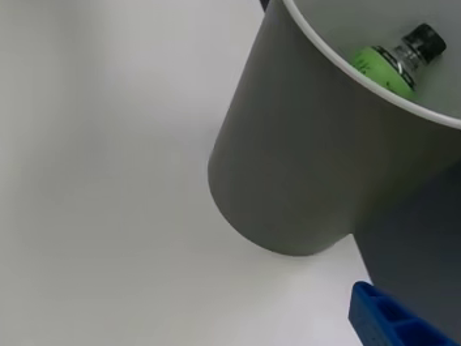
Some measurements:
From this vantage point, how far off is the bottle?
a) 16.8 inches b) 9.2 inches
a
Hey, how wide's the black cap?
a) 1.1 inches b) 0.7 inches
a
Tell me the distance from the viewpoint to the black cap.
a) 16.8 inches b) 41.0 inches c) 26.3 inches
a
